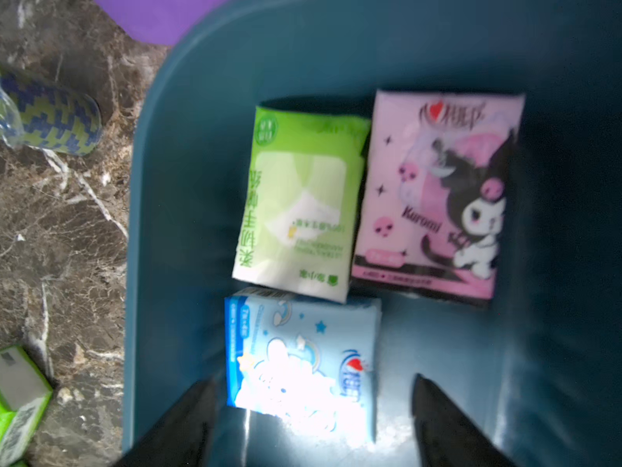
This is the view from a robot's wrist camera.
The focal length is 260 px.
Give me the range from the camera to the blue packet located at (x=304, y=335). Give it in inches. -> 4.5 inches
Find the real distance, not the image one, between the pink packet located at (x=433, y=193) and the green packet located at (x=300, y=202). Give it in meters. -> 0.050 meters
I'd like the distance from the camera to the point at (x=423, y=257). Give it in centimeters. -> 9.6 centimeters
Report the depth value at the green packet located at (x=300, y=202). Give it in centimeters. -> 10.7 centimeters
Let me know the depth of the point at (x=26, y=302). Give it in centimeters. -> 20.7 centimeters
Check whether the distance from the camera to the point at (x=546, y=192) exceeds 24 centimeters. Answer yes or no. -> no
